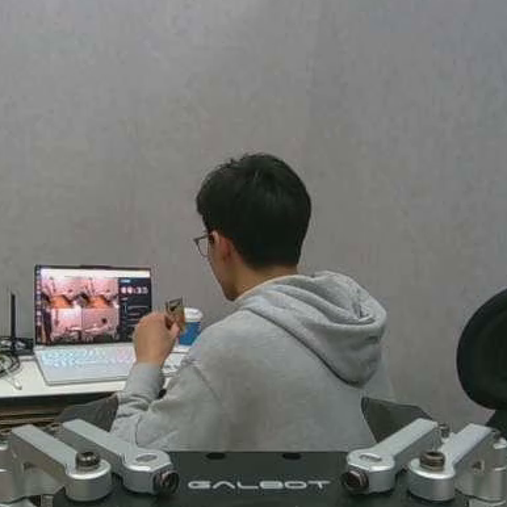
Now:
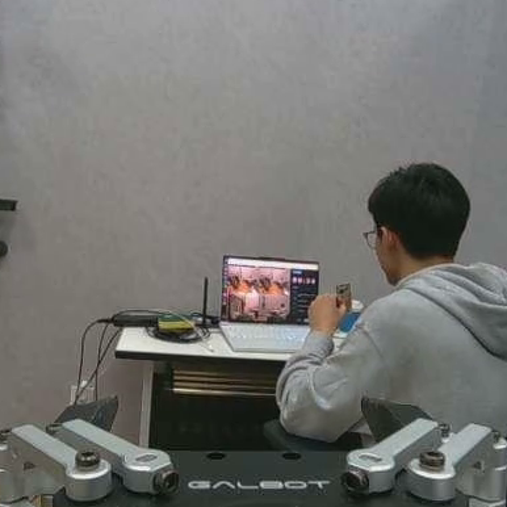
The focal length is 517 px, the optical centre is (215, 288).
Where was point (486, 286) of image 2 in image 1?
[335, 302]
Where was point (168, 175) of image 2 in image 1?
out of view
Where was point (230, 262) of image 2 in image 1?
[44, 272]
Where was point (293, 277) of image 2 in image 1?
[121, 287]
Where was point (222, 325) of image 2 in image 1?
[37, 350]
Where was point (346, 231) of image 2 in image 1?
[180, 232]
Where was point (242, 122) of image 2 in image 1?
[52, 105]
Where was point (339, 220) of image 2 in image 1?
[172, 219]
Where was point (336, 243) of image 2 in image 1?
[171, 245]
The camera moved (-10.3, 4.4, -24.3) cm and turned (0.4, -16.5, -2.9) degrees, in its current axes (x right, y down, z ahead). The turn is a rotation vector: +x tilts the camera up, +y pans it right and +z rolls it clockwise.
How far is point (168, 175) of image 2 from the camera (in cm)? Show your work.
In image 1: out of view, so can't triangulate
Estimated depth ~ 191.9 cm
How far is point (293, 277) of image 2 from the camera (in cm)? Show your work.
In image 1: (121, 287)
Lens distortion: small
Without the rotation = (121, 287) rotated by (-0.4, 16.5, 2.9) degrees = (271, 290)
Disparity in x = 271 - 293 = -22 px
Pixels from centre = 271 - 215 = 56 px
Depth = (focal length * move right - pixels from centre * move ahead) / disparity = (517 * (-10.3) - 56 * (-24.3)) / (-22) = (-5325.1 - (-1360.8)) / (-22) = -3964.3 / (-22) = 180.2 cm
